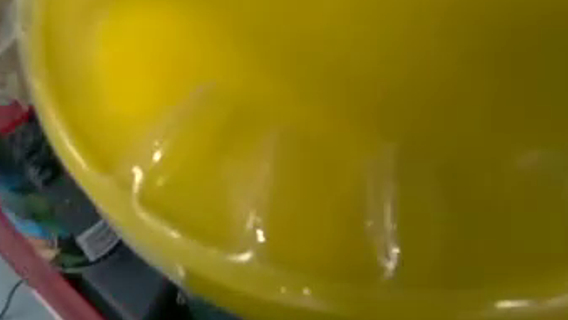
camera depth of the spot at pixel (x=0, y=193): 11.0in
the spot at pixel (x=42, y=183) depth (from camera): 10.9in
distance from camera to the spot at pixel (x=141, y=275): 14.0in
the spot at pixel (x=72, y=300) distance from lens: 13.8in
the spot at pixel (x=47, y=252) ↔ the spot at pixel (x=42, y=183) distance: 3.0in
